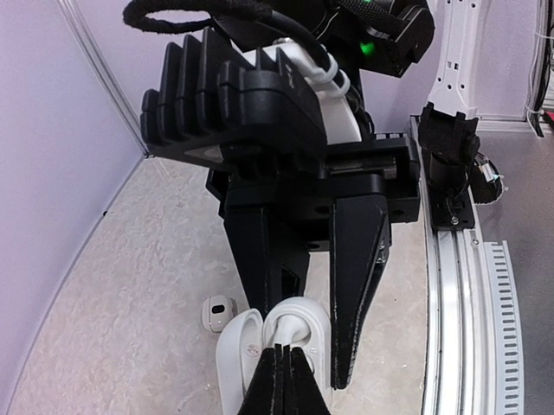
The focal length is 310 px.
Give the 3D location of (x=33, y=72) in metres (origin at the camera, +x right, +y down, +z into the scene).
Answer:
(-0.554, -0.308, 0.487)

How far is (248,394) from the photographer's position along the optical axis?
0.065 m

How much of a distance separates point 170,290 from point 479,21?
58.6 cm

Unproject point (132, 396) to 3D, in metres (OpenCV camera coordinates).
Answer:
(-0.215, 0.278, 0.356)

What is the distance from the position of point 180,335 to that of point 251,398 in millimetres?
402

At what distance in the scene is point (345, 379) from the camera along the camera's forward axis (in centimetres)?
10.4

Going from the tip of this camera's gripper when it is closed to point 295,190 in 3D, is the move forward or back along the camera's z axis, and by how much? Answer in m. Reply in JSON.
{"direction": "forward", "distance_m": 0.030}

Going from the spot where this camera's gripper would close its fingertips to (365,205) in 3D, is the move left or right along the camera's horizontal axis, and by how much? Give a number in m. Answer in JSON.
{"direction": "right", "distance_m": 0.031}

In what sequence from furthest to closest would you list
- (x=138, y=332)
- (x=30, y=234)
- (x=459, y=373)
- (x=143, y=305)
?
1. (x=30, y=234)
2. (x=143, y=305)
3. (x=138, y=332)
4. (x=459, y=373)

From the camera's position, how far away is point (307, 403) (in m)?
0.061

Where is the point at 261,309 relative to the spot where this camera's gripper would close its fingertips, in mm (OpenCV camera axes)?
(-8, -11, 22)

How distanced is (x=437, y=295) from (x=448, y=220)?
0.119 m

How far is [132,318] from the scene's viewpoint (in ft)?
1.487

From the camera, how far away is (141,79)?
694 mm

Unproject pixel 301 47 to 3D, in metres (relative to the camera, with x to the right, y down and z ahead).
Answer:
(0.006, -0.043, 0.073)

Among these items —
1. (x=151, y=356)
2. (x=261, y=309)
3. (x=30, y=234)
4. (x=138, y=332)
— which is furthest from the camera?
(x=30, y=234)

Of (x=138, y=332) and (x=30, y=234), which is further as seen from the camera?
(x=30, y=234)

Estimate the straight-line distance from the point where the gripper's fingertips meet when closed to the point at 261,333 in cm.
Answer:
1.6

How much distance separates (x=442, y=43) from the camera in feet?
1.005

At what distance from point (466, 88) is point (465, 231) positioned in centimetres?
20.7

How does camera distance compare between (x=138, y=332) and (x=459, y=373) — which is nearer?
(x=459, y=373)

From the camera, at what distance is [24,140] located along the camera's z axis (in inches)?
19.46

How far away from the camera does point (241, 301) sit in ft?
1.405

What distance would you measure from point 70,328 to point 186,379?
29.7 centimetres

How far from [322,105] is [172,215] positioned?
1.808ft

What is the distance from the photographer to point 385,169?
119mm

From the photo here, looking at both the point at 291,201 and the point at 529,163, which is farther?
the point at 529,163
